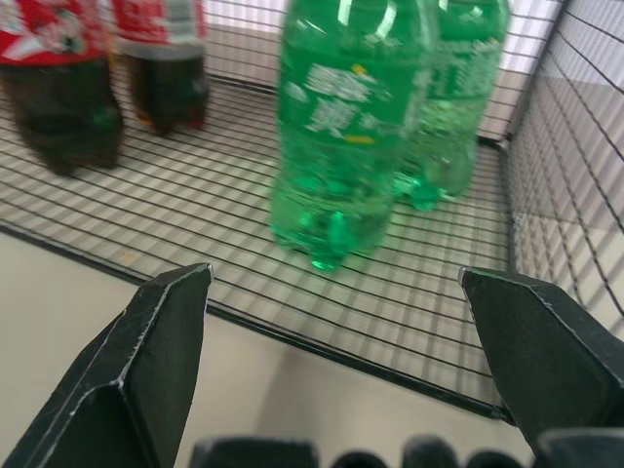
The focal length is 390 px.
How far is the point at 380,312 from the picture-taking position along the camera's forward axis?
7.34 inches

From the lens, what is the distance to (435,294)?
0.20 metres

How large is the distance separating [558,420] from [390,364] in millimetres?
98

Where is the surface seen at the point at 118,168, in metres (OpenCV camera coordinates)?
(-0.130, -0.046, 0.265)

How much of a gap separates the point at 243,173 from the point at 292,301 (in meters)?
0.13

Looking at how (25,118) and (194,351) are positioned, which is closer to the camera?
(194,351)

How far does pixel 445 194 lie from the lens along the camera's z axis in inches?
10.53

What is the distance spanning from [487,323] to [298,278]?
0.385ft

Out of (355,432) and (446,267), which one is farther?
(446,267)

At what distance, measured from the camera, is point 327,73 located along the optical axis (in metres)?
0.14

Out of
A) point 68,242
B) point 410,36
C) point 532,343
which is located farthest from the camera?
point 68,242

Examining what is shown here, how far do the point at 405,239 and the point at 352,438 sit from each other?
0.412 feet

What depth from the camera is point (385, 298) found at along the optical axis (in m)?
0.20

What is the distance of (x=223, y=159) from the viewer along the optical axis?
0.957 ft

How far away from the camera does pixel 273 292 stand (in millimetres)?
189

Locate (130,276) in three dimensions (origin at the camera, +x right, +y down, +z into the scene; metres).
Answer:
(-0.086, 0.020, 0.187)

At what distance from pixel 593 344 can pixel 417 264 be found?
0.16m

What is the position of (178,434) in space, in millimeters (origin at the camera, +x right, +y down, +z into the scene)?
(-25, 38, 74)

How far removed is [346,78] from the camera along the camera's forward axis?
0.453 ft

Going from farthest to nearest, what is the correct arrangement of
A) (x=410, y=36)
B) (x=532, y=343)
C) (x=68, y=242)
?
1. (x=68, y=242)
2. (x=410, y=36)
3. (x=532, y=343)

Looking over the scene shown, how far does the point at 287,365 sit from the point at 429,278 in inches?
3.76

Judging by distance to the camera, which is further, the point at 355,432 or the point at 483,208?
the point at 483,208

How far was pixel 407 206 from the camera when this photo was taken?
10.28 inches
